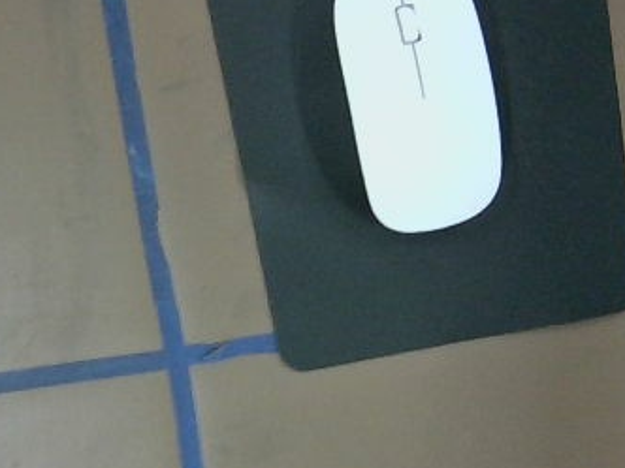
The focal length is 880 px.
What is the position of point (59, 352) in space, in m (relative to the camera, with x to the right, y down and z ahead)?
(-0.113, 0.053, 0.382)

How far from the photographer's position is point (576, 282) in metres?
0.40

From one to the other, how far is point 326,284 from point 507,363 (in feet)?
0.30

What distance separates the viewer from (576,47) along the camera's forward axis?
0.39 meters

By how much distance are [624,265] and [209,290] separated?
0.18 metres

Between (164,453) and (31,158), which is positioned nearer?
(31,158)

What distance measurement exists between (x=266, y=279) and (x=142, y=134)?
8.3 cm

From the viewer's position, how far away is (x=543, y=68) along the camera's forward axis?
38.4 cm

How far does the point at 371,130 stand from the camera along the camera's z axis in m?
0.35

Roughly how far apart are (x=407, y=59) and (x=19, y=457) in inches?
9.64

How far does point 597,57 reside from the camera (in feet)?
1.27

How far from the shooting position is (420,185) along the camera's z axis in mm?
363

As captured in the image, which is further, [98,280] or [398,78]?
[98,280]

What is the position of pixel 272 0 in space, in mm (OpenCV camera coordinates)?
(-17, -97, 366)

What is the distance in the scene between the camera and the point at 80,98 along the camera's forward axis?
0.36 m

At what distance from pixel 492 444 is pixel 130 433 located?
167 mm

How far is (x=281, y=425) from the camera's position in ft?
1.31

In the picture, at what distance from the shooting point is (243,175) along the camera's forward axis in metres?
0.38

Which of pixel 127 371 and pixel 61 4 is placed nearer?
pixel 61 4

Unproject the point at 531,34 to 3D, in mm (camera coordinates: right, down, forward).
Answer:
(91, -84, 382)
